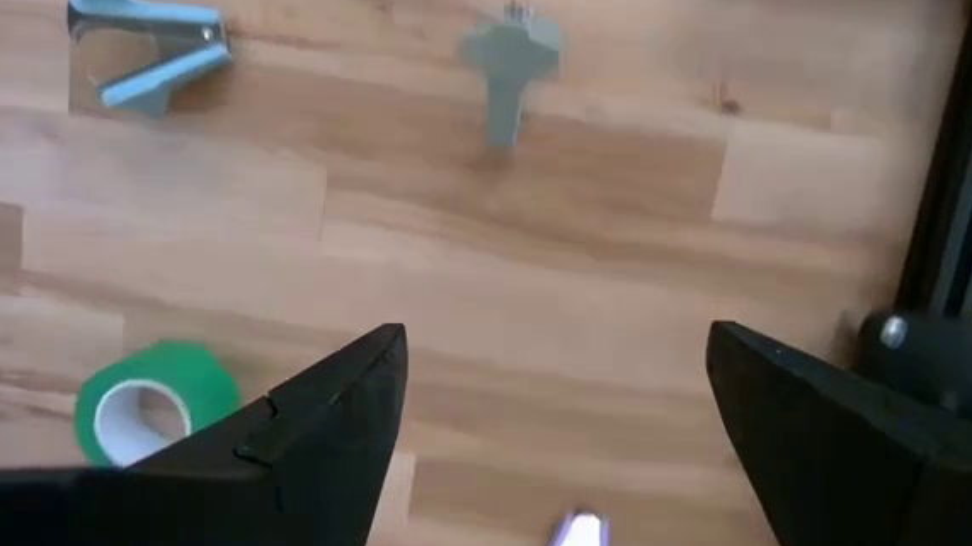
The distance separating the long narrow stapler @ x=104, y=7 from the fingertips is 230mm.
